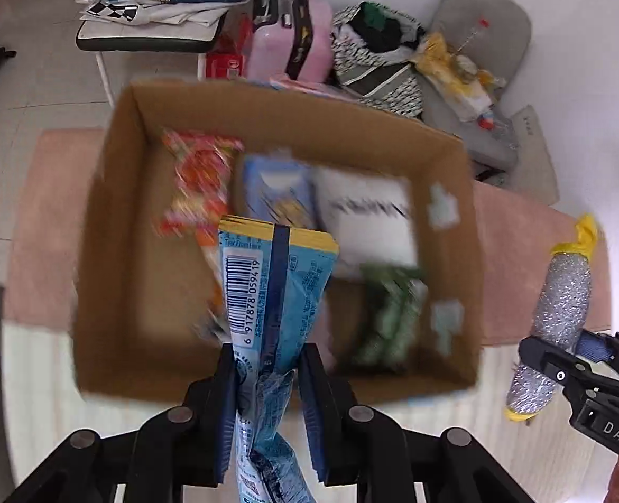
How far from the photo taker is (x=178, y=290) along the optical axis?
0.291 meters

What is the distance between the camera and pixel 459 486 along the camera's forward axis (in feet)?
0.166

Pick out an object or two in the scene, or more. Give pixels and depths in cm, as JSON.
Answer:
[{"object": "open cardboard box", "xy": [117, 204], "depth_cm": 23.9}, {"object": "light blue snack packet", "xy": [273, 310], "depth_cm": 9.7}, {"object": "pink suitcase", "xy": [291, 35], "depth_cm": 69.6}]

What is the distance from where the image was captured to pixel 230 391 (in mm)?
88

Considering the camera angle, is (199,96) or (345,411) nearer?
(345,411)

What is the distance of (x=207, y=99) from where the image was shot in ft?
0.832

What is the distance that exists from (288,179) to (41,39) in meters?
1.690

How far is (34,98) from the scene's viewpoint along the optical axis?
881 mm

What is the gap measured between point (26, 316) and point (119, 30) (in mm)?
796

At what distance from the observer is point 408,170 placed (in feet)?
1.241

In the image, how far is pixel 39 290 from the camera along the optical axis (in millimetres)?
255

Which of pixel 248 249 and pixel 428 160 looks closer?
pixel 248 249

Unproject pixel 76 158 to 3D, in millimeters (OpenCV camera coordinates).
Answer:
(-260, -112, 292)

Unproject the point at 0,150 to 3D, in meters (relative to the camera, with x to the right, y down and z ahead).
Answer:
(-1.196, -0.431, 0.808)

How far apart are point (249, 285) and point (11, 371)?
0.349m

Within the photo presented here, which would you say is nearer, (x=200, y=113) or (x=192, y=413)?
(x=192, y=413)

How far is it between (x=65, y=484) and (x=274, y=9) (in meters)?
0.948

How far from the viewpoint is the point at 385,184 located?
0.322 metres
